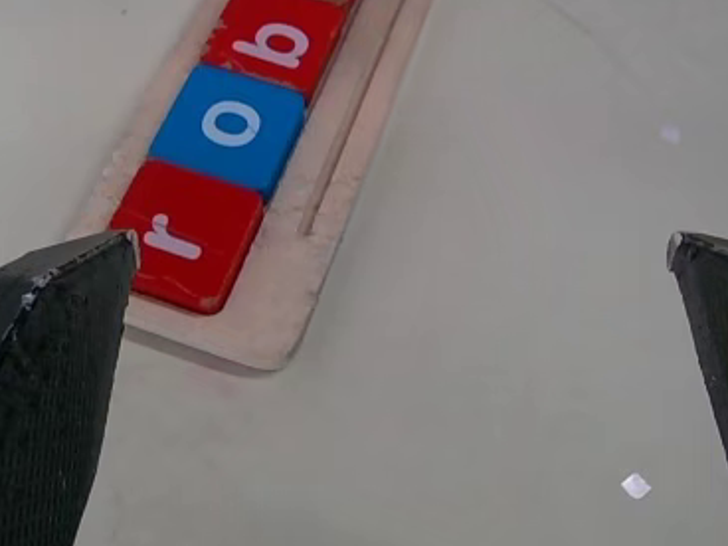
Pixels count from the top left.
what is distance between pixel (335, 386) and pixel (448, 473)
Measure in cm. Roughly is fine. 3 centimeters
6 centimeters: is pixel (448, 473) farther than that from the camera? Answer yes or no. yes
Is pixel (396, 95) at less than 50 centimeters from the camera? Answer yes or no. yes
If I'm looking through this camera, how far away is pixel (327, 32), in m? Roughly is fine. 0.20 meters
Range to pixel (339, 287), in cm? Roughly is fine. 17 centimeters
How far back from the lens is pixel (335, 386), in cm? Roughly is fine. 16 centimeters
